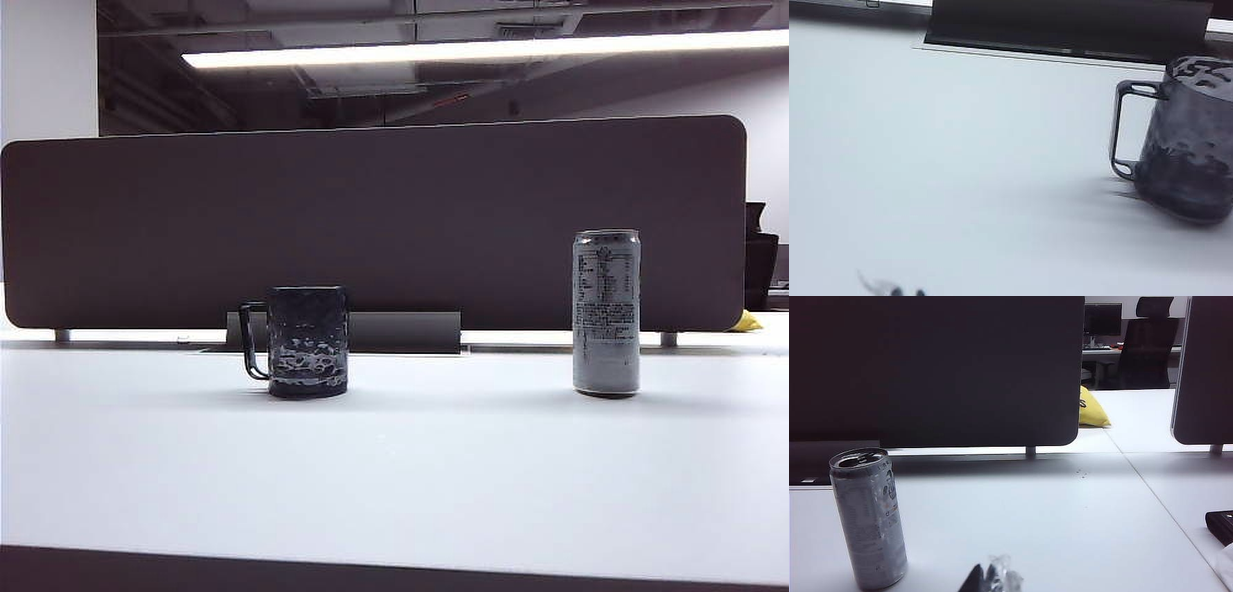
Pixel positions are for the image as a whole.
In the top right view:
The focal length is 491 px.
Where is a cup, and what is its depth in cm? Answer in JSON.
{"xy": [1201, 137], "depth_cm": 32.8}
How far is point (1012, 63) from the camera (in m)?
0.577
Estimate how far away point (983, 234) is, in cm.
33.1
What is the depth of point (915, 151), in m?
0.408
